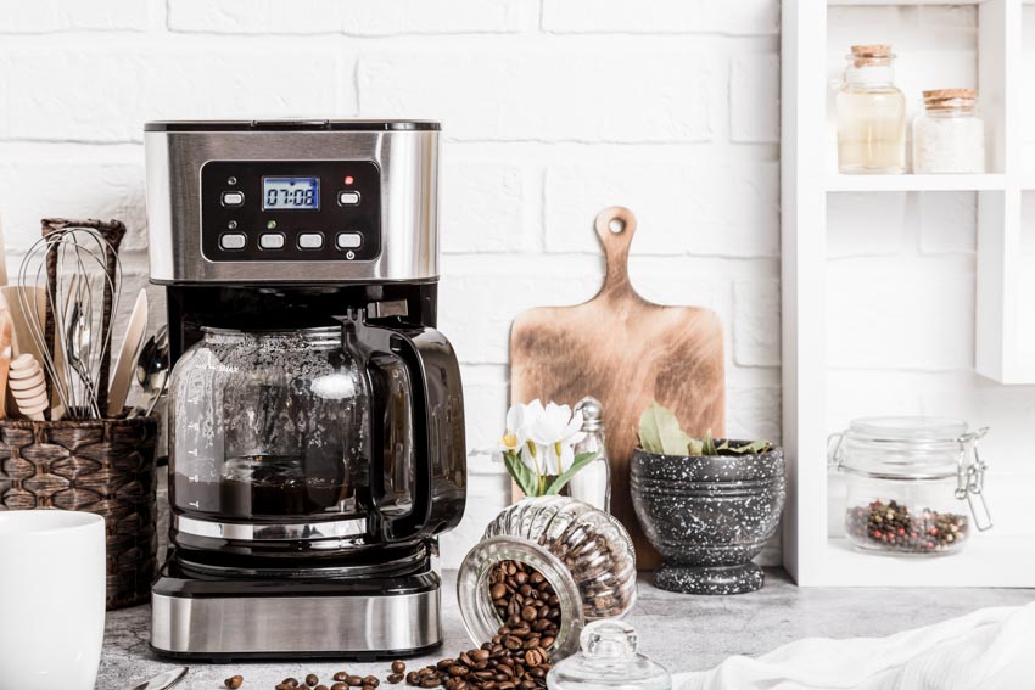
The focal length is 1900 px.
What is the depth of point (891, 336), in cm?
148.5
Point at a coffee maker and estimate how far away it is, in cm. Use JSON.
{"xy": [305, 387], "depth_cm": 123.8}
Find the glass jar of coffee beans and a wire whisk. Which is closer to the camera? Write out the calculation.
Glass jar of coffee beans: at (547, 575), depth ≈ 120.3 cm
Wire whisk: at (72, 314), depth ≈ 135.1 cm
Comparison: 120.3 < 135.1
Answer: glass jar of coffee beans
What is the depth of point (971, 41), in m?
1.465
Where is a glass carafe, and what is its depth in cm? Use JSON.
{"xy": [315, 437], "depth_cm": 123.8}
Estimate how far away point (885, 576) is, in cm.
139.8
